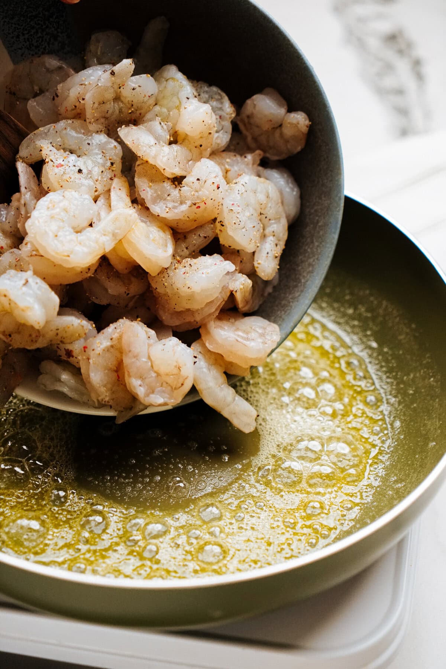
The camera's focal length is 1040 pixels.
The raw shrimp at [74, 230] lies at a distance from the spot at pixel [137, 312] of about 70mm.
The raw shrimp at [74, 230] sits 537mm from the camera.
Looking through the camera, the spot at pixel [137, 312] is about 585mm away.
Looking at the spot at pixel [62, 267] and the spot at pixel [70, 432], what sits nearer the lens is the spot at pixel [62, 267].
